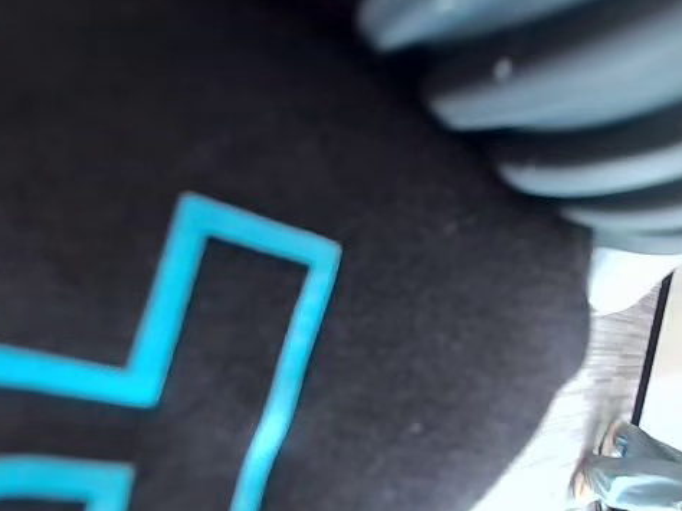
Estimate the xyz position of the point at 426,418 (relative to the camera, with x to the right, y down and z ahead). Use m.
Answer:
(0.013, 0.025, 0.066)

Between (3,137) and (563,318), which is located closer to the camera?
(3,137)

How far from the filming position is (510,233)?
0.225 feet

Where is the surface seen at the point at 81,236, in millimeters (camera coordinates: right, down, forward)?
(-28, -2, 50)

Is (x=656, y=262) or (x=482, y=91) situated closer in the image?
(x=482, y=91)

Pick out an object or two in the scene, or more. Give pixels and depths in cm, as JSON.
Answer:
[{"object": "black cloth", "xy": [107, 206], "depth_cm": 5.1}]

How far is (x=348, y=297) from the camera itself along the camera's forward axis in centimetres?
6.1

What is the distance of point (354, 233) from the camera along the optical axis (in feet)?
0.198

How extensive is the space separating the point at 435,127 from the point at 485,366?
38mm

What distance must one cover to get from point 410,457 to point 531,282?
34mm

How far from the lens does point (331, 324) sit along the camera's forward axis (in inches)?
2.37

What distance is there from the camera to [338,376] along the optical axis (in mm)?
61

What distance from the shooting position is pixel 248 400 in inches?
2.21

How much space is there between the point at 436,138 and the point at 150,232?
4.1 centimetres

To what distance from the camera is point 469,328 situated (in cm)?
6.7

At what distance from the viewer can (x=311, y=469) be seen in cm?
6.1

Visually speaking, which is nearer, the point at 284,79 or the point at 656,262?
the point at 284,79

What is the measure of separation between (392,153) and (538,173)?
2.2cm
